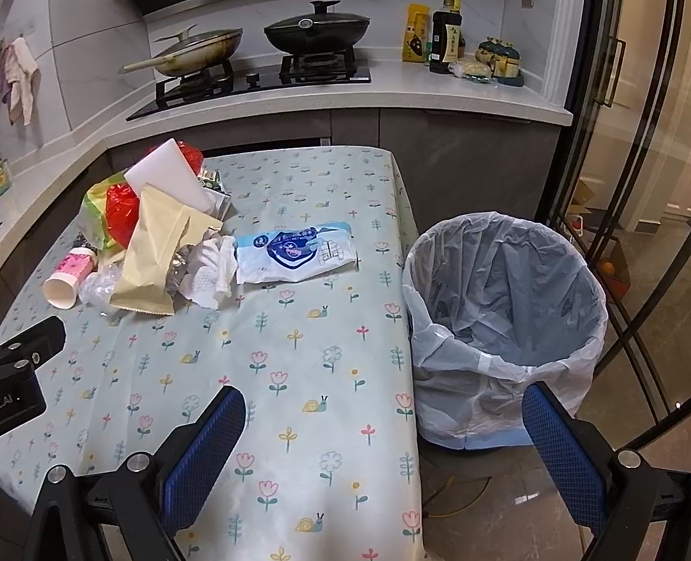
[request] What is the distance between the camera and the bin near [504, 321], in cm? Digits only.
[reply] 53.5
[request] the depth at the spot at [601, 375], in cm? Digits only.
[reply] 70.5
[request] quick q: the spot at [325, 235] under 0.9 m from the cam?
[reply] Yes.
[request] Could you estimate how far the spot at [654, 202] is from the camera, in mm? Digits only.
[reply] 496
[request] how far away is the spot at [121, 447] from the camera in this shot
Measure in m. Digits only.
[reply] 0.237
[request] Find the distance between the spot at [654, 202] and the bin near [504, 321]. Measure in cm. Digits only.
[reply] 45.9
